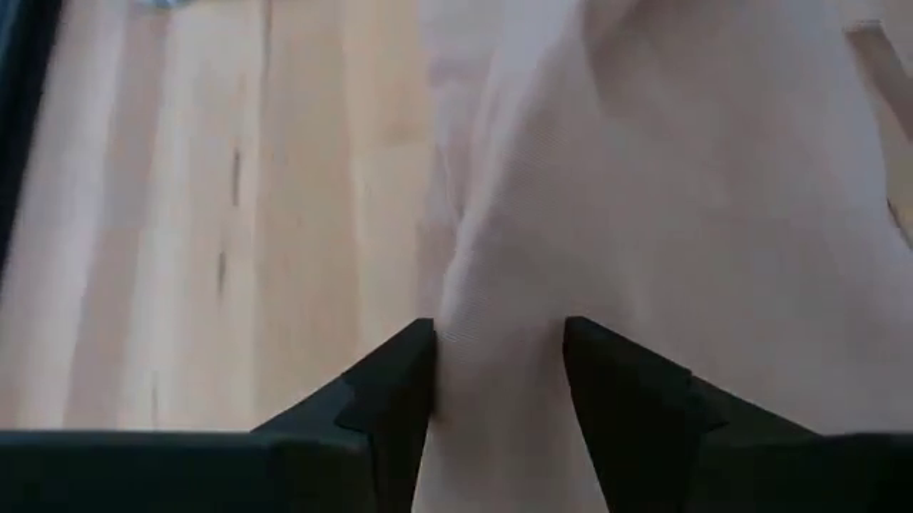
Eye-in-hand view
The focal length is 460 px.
Determine the lateral and vertical displacement of the end effector required to align it with the cloth at pixel <658, 193> in the gripper frame.
Right: 49 mm and up: 28 mm.
Along the gripper's forward direction, how far do the fingertips have left to the cloth at pixel <658, 193>?
Approx. 40 mm.
